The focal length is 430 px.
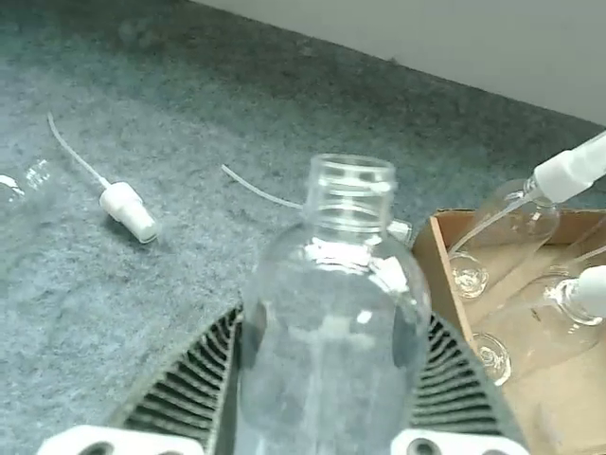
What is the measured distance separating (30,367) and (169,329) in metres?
0.076

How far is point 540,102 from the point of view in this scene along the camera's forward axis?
1.453 ft

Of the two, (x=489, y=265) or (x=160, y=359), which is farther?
(x=489, y=265)

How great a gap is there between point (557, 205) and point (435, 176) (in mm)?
145

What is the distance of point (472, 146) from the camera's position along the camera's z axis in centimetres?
40.0

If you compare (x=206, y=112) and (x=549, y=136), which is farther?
(x=549, y=136)

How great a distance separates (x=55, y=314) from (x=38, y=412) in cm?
5.7

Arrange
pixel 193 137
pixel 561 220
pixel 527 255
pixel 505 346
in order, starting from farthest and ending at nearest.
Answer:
pixel 193 137 → pixel 561 220 → pixel 505 346 → pixel 527 255

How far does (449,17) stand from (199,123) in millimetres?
252

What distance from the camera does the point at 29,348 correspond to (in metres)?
0.246

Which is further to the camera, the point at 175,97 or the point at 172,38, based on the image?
the point at 172,38

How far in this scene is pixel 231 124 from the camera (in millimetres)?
370

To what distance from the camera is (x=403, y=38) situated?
430 millimetres

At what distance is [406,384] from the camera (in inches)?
4.68

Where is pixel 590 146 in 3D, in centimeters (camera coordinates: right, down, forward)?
(13.2, -3.9, 20.5)

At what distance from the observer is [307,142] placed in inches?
14.65

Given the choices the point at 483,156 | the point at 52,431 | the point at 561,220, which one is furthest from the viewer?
the point at 483,156

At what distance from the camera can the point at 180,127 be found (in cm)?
35.9

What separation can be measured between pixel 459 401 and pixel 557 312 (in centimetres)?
12.7

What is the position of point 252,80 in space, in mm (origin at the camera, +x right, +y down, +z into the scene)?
(-58, -140, 406)

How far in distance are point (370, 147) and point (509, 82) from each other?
6.87 inches

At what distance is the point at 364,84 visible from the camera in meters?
0.425

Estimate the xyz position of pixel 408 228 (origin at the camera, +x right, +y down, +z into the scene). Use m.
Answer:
(0.071, 0.001, 0.319)
